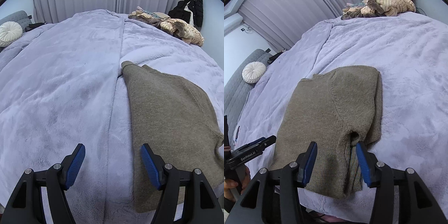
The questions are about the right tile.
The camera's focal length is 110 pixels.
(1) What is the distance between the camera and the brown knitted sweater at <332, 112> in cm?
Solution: Around 17.9cm.
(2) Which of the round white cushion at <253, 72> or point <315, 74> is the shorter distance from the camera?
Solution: Point <315, 74>.
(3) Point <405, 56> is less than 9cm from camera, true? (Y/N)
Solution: N.
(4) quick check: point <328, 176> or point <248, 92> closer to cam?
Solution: Point <328, 176>.
